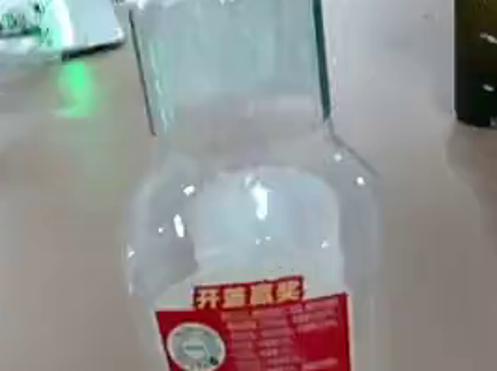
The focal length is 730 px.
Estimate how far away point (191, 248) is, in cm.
14.8
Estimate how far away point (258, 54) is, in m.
0.141
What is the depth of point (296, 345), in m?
0.155
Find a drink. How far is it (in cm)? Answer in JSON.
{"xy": [255, 226], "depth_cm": 14.7}
